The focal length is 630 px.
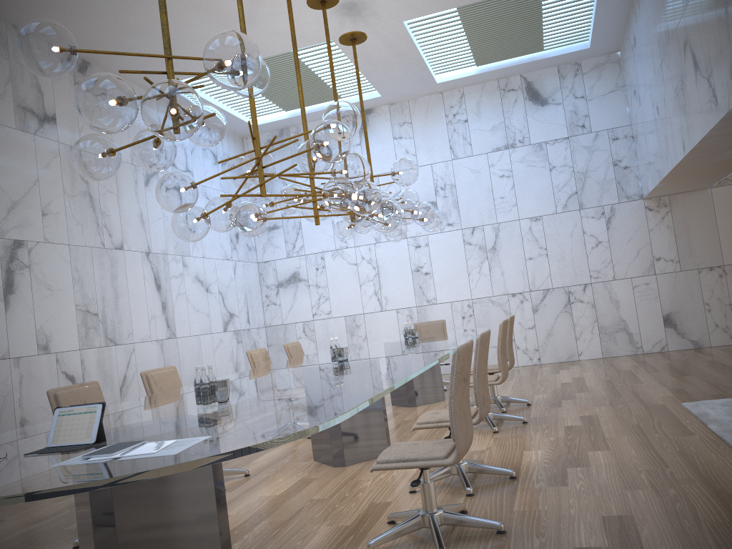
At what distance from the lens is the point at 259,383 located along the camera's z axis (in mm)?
4387

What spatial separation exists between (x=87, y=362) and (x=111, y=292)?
995 mm

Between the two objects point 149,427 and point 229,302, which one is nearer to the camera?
point 149,427

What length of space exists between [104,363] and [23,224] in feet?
6.35

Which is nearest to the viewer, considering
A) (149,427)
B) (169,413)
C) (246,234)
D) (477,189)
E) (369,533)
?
(149,427)

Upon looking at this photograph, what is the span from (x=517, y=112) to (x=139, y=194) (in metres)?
6.39

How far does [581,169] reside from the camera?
35.0 ft

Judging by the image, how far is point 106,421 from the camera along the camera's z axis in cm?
330

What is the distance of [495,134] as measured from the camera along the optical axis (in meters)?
11.1

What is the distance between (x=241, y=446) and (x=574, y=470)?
2.93 m

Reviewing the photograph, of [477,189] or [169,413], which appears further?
[477,189]

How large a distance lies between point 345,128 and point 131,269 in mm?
5437

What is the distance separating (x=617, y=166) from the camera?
10499 mm

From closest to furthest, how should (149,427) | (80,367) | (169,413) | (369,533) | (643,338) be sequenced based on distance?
(149,427), (169,413), (369,533), (80,367), (643,338)

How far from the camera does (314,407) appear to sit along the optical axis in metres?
2.75

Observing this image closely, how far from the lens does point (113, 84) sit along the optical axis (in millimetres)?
2891

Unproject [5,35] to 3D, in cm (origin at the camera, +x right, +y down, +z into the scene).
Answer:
(-401, -266, 705)

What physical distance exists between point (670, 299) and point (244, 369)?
7.23 m

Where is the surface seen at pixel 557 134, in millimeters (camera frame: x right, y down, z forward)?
(3253, -2390, 10785)

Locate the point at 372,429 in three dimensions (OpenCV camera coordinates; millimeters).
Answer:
(51, 1314, 5357)

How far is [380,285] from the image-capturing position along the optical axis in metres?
11.6

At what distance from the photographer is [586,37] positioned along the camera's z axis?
394 inches

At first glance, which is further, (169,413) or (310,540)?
(310,540)
